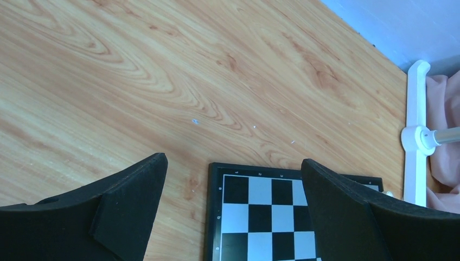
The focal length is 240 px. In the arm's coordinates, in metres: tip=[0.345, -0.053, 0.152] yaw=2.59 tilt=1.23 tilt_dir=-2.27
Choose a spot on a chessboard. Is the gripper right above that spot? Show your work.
Chessboard: pixel (259, 228)
Going straight down, the gripper lands at: (187, 184)
Offset right in the picture: about 0.085 m
Offset up in the picture: about -0.047 m
Picture right, in the arm's axes = (cos(yaw), sin(yaw)) = (cos(2.59), sin(2.59)) = (-0.852, 0.524)
Picture up, in the arm's axes = (-sin(yaw), cos(yaw)) = (-0.524, -0.852)
Move = offset right * picture right + offset up * picture up = 0.085 * (-0.852, 0.524) + (-0.047) * (-0.524, -0.852) = (-0.048, 0.085) m
New position = tip + move = (0.345, -0.053) + (-0.048, 0.085) = (0.297, 0.032) m
Length of the move = sqrt((-0.048)^2 + 0.085^2) = 0.098 m
Lined up (within 0.02 m)? 0.098 >= 0.02, so no
